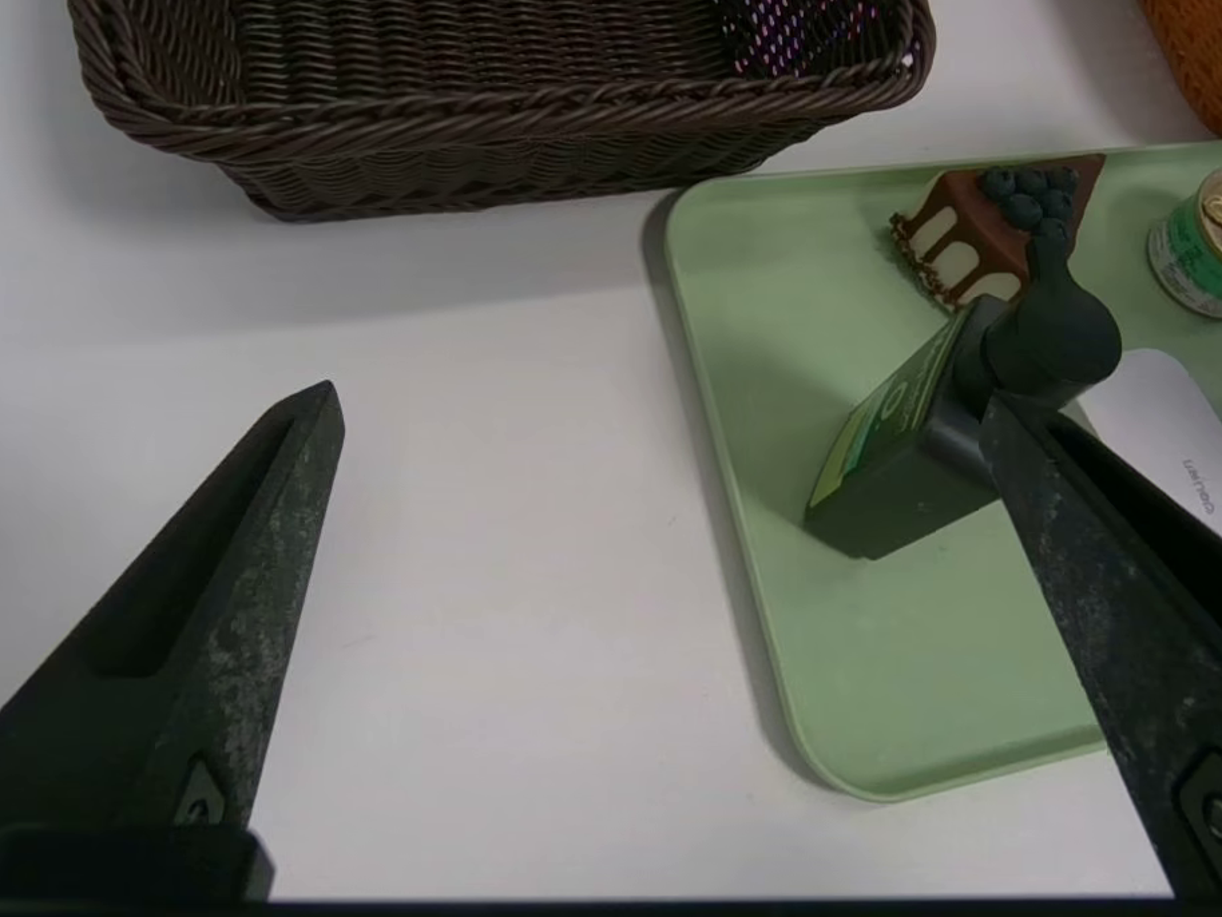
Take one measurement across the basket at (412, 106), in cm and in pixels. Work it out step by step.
Actual span ≈ 28.1 cm
Edge pixels: (87, 87), (920, 87)
Apparent span = 920 - 87 = 833 px
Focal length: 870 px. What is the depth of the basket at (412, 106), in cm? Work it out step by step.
Distance from the camera = focal length · actual span / apparent span = 870 · 28.1 / 833 = 29.3 cm
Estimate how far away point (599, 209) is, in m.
0.393
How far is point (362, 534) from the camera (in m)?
0.325
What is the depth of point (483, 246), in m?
0.377
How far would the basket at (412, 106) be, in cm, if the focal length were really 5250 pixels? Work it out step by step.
Distance from the camera = focal length · actual span / apparent span = 5250 · 28.1 / 833 = 177.1 cm
